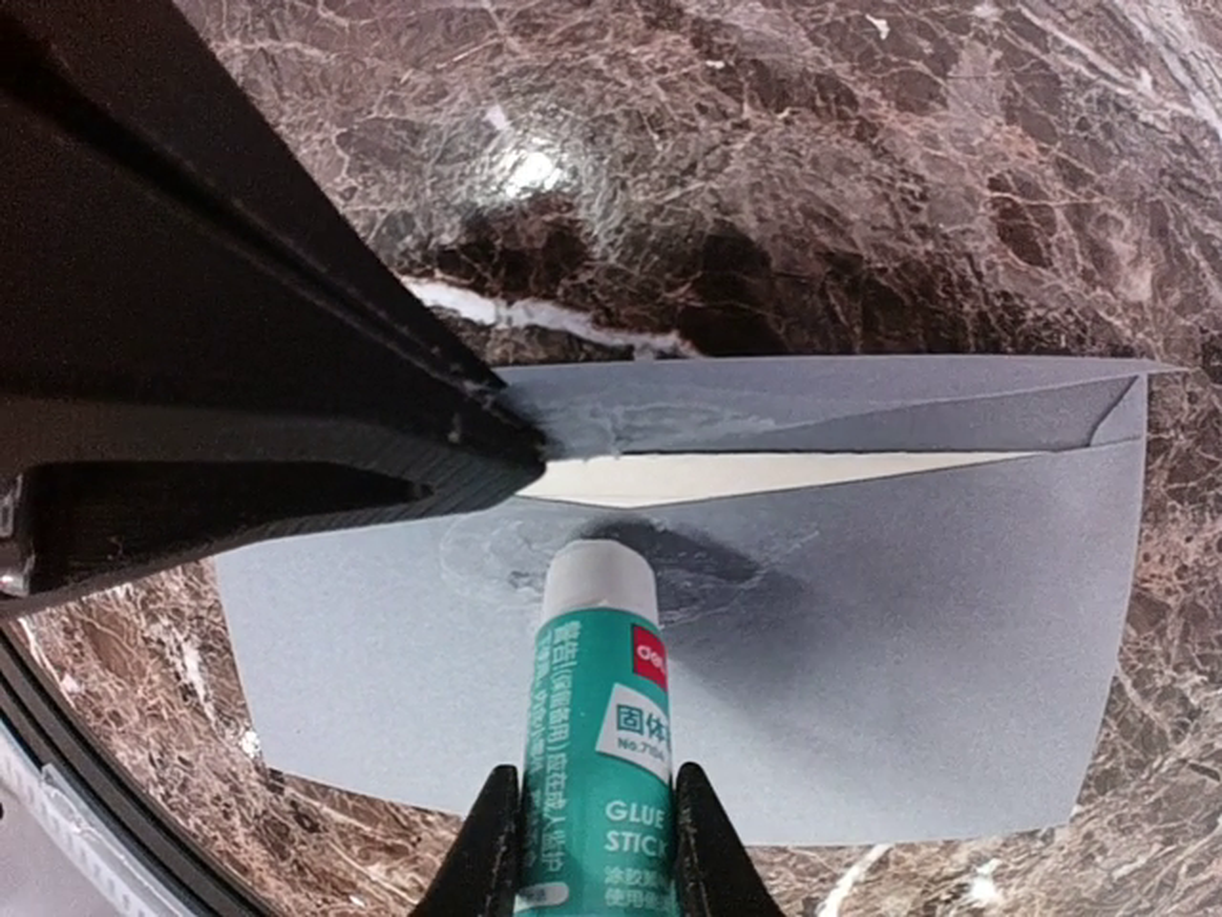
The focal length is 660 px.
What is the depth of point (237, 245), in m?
0.044
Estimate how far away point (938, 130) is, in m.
0.104
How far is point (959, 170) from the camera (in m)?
0.104
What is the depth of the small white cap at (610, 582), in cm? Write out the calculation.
Physical size ~ 2.0 cm
Endpoints: (547, 582), (656, 583)
Size in pixels = sqrt((656 - 547)**2 + (583 - 582)**2) = 109 px
Distance from the camera = focal length * physical size / size in pixels = 660 * 2.0 / 109 = 12.1 cm
